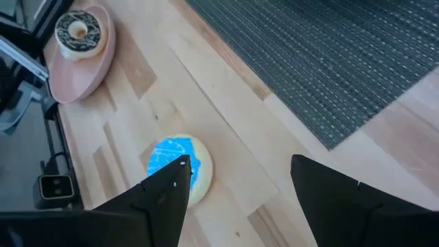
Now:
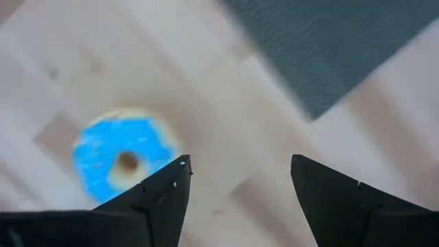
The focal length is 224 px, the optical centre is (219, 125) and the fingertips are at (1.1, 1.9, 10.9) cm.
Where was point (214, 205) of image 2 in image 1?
[234, 227]
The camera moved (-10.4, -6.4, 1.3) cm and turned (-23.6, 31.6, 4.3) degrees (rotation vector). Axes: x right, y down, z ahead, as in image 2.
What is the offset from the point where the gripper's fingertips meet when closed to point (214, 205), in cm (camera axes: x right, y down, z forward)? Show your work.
Same point in image 1: (234, 227)
Lens distortion: small
Corrected for the turn = (234, 227) rotated by (23.6, -31.6, -4.3) degrees = (109, 135)
Shift in x = 109 - 214 = -105 px
Pixels from centre = 109 - 219 = -110 px
Depth = (focal length · move right - pixels from centre · move ahead) / shift = (224 · (-10.4) - (-110) · 1.3) / (-105) = (-2329.6 - (-143)) / (-105) = -2186.6 / (-105) = 20.8 cm
Right of the camera = (x - centre x) · depth / focal length = (214 - 219) · 20.8 / 224 = -0.5 cm
Down from the camera = (y - centre y) · depth / focal length = (205 - 125) · 20.8 / 224 = 7.4 cm
From the fingertips = (right, down, depth) - fingertips = (-0.5, 7.4, 20.8) - (1.1, 1.9, 10.9) = (-1.6, 5.5, 9.9) cm
Between the fingers? no
